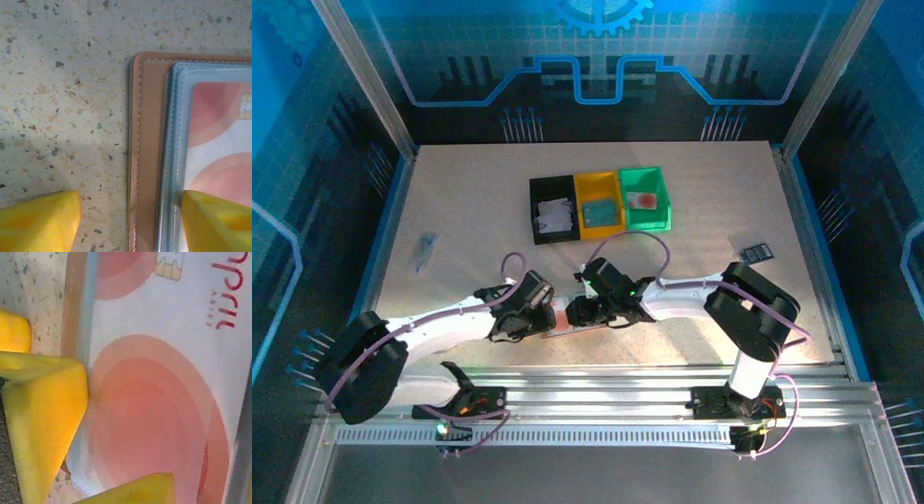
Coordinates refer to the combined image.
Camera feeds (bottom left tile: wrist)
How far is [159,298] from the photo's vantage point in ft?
0.35

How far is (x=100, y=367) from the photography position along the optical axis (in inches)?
5.01

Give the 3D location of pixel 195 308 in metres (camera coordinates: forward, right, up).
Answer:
(0.098, 0.016, 0.016)

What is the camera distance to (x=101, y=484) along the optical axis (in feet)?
0.46

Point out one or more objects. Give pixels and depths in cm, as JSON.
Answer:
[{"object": "reddish card", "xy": [171, 396], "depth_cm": 10.8}]

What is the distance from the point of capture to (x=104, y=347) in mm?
125

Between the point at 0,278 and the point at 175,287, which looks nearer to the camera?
the point at 175,287

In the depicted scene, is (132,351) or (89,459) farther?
(89,459)

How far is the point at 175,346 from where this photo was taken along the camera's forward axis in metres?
0.10

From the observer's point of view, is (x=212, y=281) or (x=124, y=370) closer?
(x=212, y=281)

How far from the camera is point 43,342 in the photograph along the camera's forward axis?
166mm

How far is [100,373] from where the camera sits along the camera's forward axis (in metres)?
0.13

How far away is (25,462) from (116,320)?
42mm

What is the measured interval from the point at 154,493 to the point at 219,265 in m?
0.05

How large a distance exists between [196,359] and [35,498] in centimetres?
5.0

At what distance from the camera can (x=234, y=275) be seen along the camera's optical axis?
8.9cm

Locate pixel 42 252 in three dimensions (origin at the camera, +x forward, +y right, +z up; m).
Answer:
(0.159, -0.030, 0.045)
